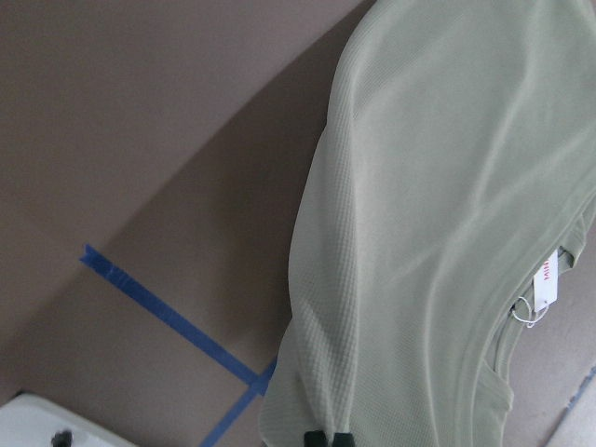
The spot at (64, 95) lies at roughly 232 mm from the camera.
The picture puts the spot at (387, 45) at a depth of 296 mm.
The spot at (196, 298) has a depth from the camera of 284 mm.
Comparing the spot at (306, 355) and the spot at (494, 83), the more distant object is the spot at (494, 83).
